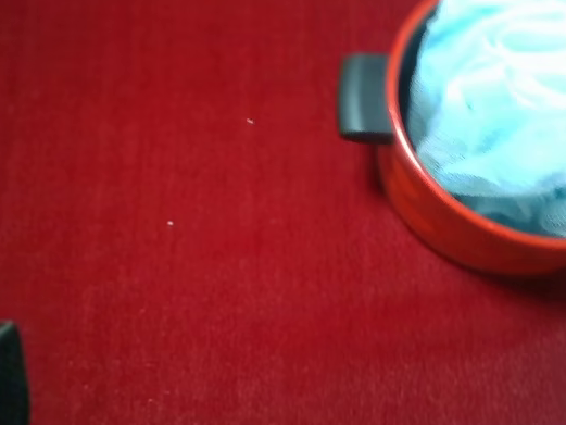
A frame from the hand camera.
Am I right that the pot at column 447, row 223 is closer to the camera than the pouf at column 525, row 76, or not? Return a boolean. false
Am I right that point column 379, row 110 is closer to the camera than point column 526, row 77, or not? Return a boolean. false
Am I right that point column 549, row 57 is closer to the camera than point column 45, row 55, or not? Return a boolean. true
